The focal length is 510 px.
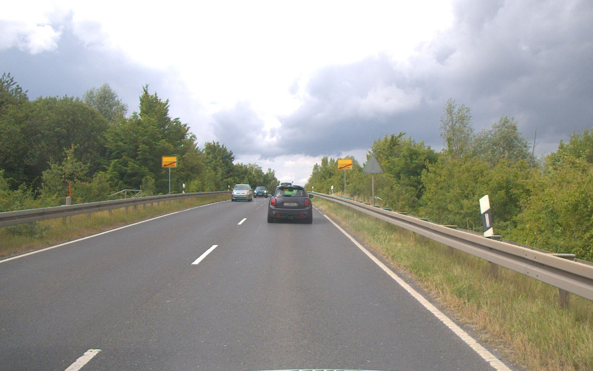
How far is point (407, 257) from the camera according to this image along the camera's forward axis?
986 cm

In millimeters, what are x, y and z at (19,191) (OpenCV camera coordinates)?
(-2763, 59, 5098)

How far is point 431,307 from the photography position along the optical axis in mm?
6334

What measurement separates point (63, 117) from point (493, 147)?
3176 centimetres

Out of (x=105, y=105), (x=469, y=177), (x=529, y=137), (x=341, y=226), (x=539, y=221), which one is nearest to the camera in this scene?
(x=539, y=221)

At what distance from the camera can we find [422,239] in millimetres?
11704

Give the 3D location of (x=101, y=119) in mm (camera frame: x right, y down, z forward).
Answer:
(-16478, -5272, 43004)

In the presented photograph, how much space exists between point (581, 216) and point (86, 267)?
8726 millimetres

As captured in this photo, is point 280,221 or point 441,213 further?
point 280,221

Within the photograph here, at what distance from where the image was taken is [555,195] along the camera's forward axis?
935 cm

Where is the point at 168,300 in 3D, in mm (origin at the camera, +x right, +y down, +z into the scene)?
(-1671, 1424, 6643)

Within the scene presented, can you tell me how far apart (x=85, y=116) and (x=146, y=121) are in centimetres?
492

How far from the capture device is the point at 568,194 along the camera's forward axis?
8785mm

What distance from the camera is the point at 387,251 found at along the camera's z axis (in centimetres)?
1119

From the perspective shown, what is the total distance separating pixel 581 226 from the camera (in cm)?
873

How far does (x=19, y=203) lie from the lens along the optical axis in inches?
200

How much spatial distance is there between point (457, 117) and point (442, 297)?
30.6m

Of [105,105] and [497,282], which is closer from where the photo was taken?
[497,282]

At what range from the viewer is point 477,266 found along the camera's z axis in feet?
26.6

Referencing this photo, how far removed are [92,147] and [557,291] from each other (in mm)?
37464

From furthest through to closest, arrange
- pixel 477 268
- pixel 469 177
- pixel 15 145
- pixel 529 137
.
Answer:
pixel 529 137 → pixel 469 177 → pixel 477 268 → pixel 15 145

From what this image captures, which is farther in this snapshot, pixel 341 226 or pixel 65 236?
pixel 341 226

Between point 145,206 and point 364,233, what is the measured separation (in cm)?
1291
